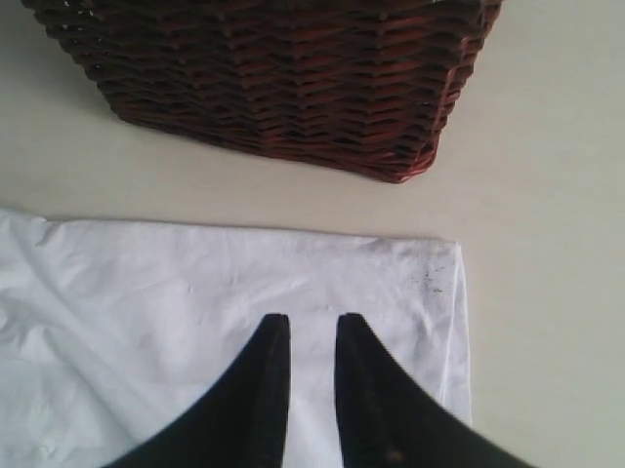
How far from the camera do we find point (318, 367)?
0.34 m

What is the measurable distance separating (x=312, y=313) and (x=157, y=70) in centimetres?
20.0

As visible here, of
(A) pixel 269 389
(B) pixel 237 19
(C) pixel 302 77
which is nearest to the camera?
(A) pixel 269 389

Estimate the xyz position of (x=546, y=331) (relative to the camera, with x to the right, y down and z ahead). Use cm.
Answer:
(16.2, 8.1, 33.4)

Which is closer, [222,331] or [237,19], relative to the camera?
[237,19]

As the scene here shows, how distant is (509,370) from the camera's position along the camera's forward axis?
0.33m

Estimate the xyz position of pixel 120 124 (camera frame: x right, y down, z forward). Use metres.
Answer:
(-0.170, -0.081, 0.432)

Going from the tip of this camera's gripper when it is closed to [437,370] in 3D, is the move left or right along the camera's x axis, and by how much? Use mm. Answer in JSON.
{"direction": "right", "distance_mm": 85}

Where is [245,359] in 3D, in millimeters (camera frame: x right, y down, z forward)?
(-12, 28, 92)

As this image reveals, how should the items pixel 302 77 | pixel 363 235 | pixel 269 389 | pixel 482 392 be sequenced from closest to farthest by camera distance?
pixel 269 389 → pixel 302 77 → pixel 482 392 → pixel 363 235

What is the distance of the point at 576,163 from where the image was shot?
37.5cm

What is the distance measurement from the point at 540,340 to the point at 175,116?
316mm

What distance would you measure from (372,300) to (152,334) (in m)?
0.17

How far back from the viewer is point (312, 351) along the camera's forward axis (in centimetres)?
34.6

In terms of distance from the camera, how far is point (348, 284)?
0.36m

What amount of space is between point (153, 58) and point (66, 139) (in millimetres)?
175

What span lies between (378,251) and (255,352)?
279 mm

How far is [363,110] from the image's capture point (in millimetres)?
303

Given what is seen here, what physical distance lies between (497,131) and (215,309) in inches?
10.42

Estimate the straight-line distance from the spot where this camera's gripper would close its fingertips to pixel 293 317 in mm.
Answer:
241

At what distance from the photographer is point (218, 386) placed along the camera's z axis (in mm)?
84

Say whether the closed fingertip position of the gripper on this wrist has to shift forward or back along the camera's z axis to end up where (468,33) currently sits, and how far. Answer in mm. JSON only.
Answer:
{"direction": "forward", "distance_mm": 100}

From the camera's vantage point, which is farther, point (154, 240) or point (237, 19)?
point (154, 240)

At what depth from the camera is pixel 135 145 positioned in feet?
1.39

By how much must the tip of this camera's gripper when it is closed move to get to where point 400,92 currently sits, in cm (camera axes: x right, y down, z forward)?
(5.0, -10.4, 15.5)

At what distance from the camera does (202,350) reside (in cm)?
35.6

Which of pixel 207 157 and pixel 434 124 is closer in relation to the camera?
pixel 434 124
